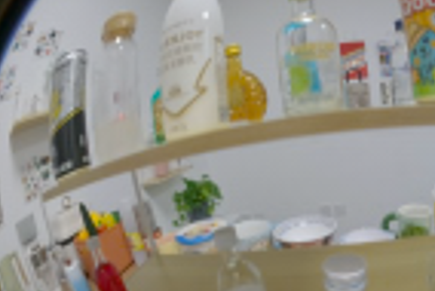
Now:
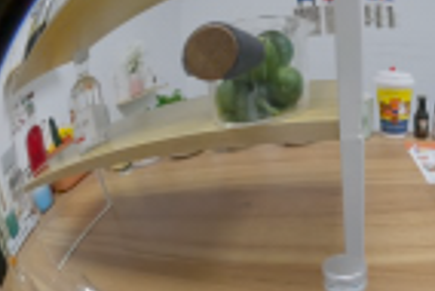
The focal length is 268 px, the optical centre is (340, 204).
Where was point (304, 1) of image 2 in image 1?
hidden
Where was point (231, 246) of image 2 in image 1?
out of view
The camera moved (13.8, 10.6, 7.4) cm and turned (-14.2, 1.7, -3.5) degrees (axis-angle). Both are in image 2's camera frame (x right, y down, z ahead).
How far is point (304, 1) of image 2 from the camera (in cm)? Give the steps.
Same point in image 1: hidden, so can't triangulate
Estimated depth ≈ 144.9 cm
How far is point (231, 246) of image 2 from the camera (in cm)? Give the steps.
Same point in image 1: out of view, so can't triangulate
Estimated depth ≈ 29.0 cm
